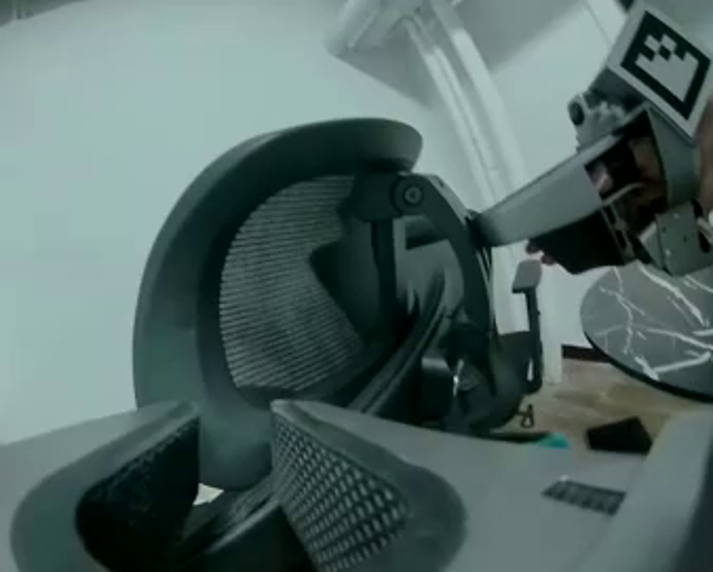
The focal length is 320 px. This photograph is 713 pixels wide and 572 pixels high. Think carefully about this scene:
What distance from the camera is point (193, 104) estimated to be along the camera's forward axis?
112.7cm

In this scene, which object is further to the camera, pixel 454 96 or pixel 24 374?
pixel 454 96

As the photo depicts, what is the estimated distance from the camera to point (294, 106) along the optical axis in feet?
4.50

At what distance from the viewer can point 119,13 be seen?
90.6cm

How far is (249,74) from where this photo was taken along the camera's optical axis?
49.53 inches

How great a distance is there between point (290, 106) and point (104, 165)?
0.91 metres

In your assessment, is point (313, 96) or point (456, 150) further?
point (456, 150)

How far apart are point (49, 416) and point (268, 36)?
2091 millimetres

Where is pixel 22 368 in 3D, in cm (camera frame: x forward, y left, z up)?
(78.9, 126.1, -39.3)

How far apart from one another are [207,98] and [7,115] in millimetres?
952

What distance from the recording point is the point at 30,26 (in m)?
0.67

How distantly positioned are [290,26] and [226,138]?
79.8 centimetres

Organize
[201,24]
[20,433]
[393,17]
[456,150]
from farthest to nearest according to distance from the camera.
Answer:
[456,150], [393,17], [201,24], [20,433]

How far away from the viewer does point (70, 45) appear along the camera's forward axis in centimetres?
80.0

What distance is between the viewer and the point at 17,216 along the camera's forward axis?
0.76 m

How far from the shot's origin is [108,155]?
37.38 inches

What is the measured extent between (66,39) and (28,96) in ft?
1.18

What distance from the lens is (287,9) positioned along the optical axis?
1361mm

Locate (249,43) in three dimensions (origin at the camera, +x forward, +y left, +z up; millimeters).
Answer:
(1256, 444, 1213)

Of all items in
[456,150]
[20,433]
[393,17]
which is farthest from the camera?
[456,150]

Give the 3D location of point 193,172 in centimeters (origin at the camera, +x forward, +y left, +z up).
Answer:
(114.0, 65.7, 47.8)

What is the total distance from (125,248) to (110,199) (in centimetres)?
21.7

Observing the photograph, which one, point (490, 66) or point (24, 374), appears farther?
point (490, 66)
